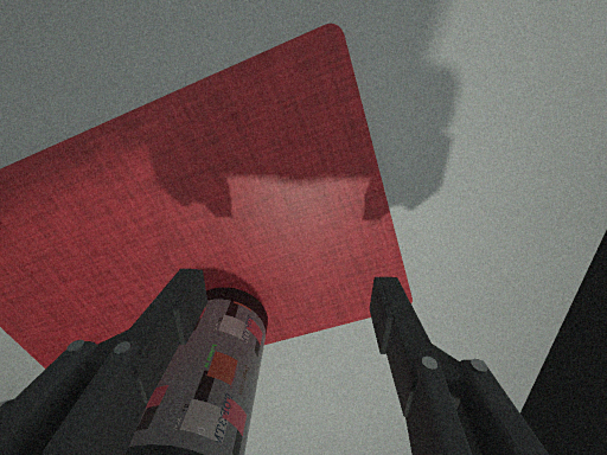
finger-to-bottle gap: 2.9 in
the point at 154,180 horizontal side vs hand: Left
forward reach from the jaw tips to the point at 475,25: 3.1 in
